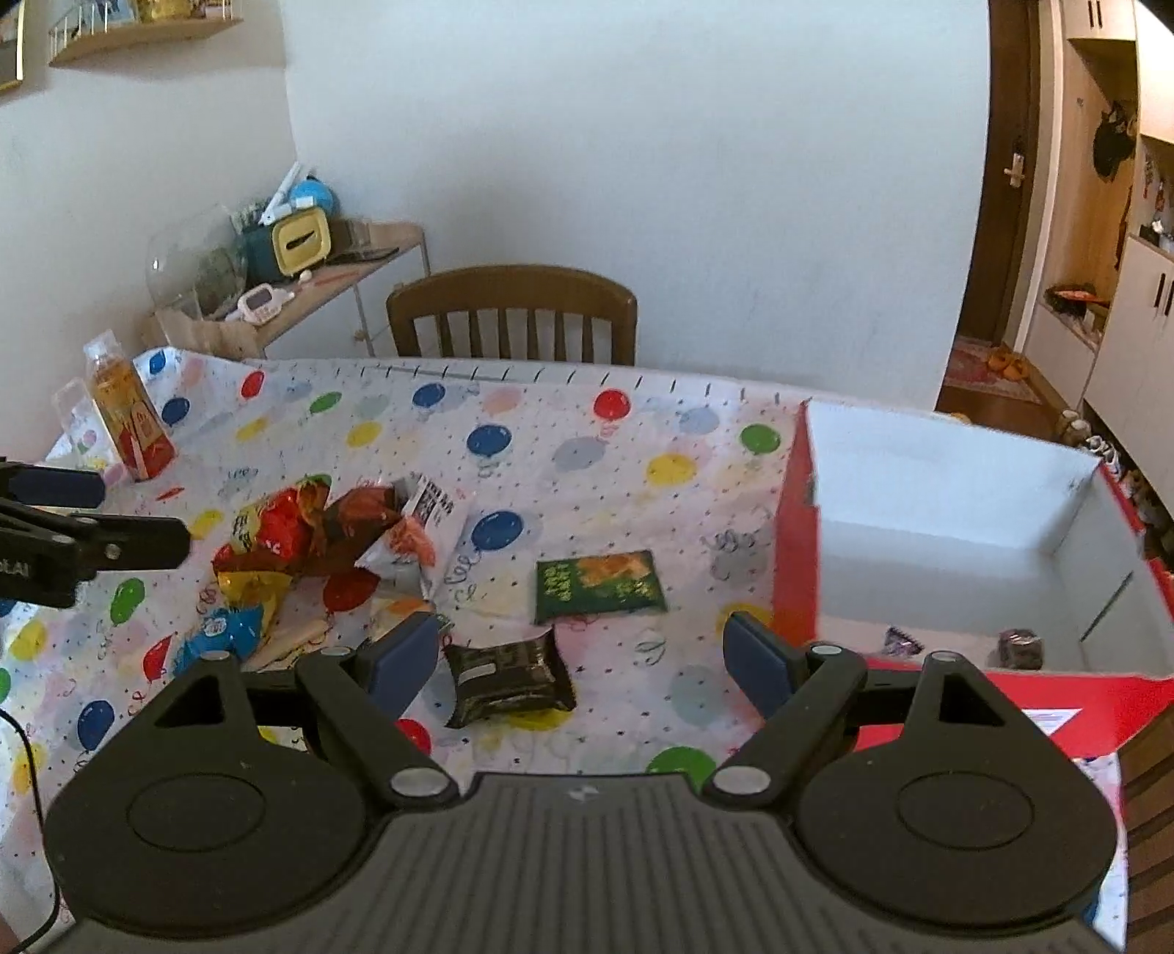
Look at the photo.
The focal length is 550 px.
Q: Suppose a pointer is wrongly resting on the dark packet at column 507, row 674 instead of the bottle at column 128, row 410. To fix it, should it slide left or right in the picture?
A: left
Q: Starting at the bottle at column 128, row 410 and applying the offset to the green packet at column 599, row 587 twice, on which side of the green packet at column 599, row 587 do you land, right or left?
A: right
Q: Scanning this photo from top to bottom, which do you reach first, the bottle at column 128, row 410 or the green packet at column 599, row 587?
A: the bottle
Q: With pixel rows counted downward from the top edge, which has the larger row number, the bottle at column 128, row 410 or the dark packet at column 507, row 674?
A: the dark packet
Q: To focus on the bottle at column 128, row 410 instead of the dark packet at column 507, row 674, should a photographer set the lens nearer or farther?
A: farther
